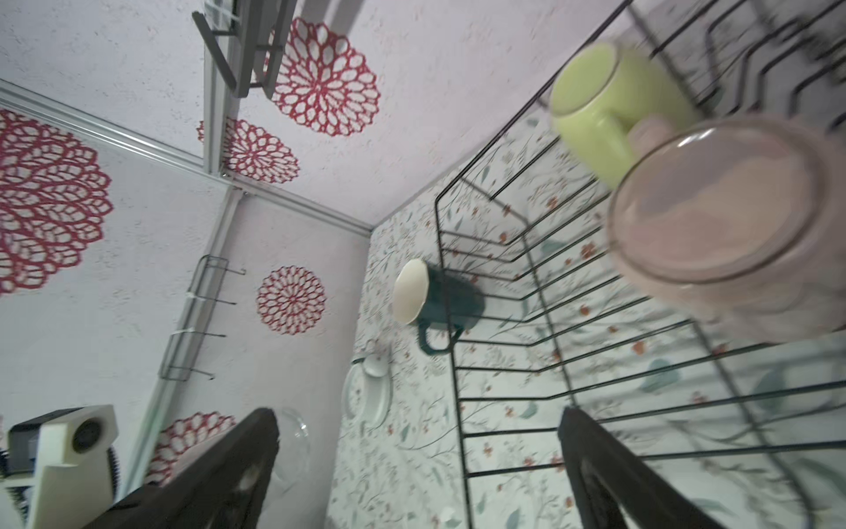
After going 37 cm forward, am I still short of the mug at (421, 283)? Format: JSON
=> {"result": false}
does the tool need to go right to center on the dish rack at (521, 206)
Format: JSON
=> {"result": true}
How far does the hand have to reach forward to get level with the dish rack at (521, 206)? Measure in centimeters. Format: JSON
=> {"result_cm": 34}
